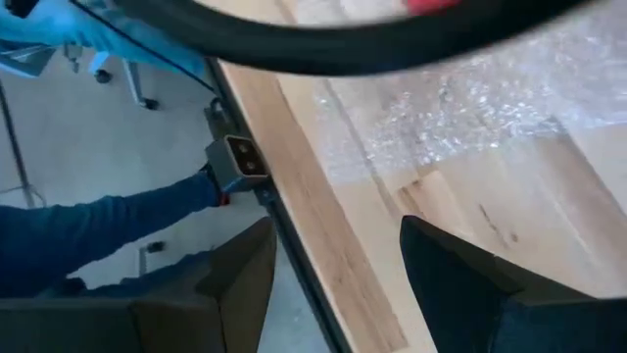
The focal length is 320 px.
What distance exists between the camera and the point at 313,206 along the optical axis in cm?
29.7

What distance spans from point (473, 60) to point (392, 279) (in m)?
0.188

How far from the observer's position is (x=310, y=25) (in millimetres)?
306

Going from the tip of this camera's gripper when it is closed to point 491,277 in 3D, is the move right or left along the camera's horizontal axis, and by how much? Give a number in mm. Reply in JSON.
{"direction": "right", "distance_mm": 26}

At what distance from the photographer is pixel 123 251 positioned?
54.48 inches

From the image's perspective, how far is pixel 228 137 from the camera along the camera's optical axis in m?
0.280

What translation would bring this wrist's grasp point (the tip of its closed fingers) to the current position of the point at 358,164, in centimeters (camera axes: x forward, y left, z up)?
(17.3, -3.0, 3.1)

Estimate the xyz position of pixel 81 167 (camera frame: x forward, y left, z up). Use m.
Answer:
(1.578, 1.150, 0.056)

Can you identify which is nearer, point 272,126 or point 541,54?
point 541,54

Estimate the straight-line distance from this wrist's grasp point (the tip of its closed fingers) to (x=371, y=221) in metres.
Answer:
0.173

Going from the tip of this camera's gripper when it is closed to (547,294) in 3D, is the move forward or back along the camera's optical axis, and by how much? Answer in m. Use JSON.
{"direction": "back", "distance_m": 0.050}

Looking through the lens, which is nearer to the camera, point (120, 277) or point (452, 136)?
point (452, 136)

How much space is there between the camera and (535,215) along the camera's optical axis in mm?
229

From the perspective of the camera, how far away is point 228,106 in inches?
13.35

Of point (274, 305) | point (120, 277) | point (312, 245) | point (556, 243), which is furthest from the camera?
point (120, 277)

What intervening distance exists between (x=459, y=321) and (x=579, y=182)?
0.702ft

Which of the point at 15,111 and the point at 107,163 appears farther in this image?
the point at 15,111

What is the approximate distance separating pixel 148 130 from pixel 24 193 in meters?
1.001

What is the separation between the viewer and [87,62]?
1.591 meters

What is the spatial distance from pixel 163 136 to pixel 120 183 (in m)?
0.330

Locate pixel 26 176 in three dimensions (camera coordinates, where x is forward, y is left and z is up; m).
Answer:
(1.764, 1.593, 0.008)

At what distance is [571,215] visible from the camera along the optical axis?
221mm

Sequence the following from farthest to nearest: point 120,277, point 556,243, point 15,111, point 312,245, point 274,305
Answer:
point 15,111 → point 120,277 → point 274,305 → point 312,245 → point 556,243

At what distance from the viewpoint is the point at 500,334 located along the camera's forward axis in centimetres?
6.0

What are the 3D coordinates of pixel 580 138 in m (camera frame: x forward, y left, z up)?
(0.220, -0.187, 0.028)

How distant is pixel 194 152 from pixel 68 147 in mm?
853

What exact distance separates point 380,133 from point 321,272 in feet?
0.443
